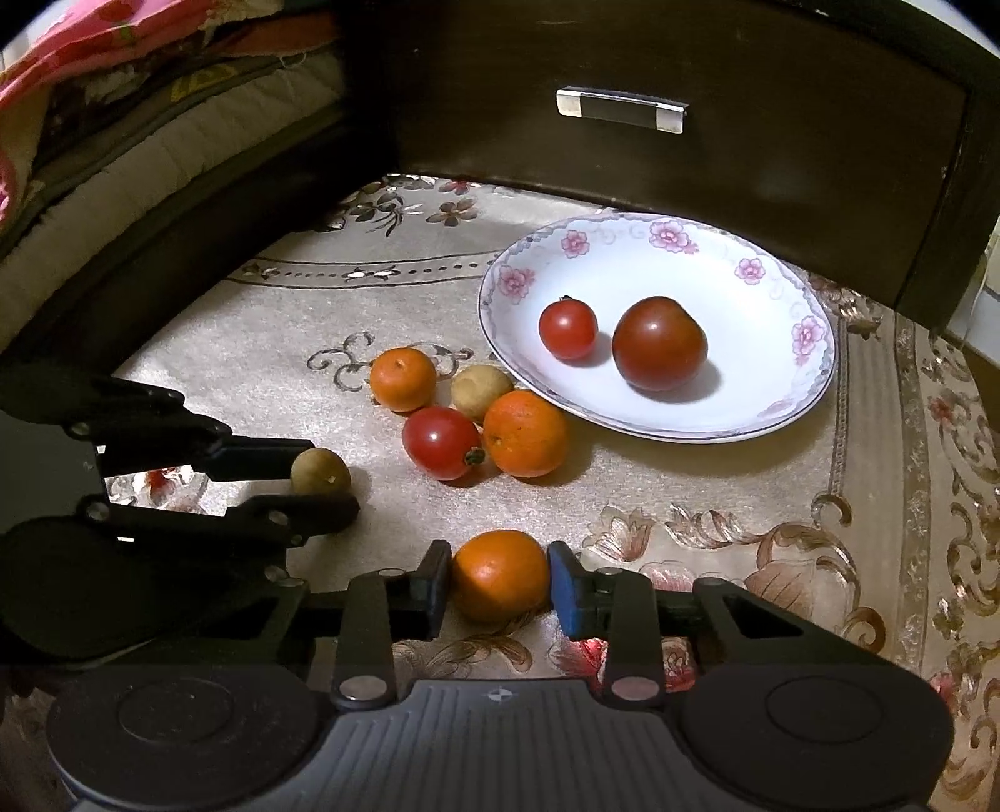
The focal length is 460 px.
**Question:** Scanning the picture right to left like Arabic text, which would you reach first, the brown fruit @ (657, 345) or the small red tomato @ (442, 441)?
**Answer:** The brown fruit.

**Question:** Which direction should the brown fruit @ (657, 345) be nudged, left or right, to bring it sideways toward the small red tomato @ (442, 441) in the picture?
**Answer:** Left.

